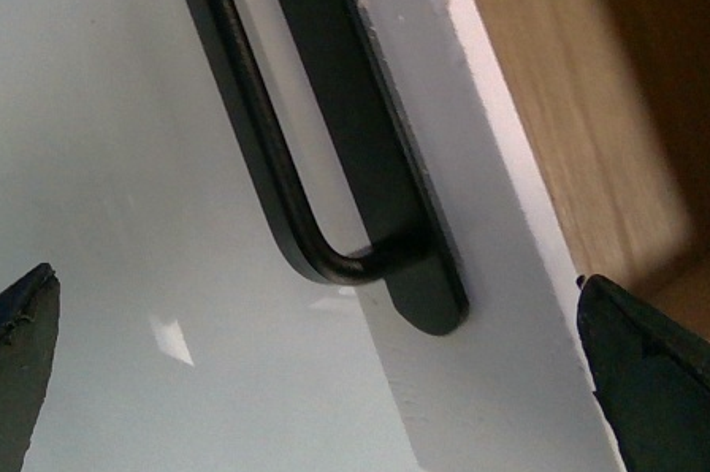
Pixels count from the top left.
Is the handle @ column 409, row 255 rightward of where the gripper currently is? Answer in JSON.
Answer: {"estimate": true}
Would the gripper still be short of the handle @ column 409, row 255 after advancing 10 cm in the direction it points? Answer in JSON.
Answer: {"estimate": false}
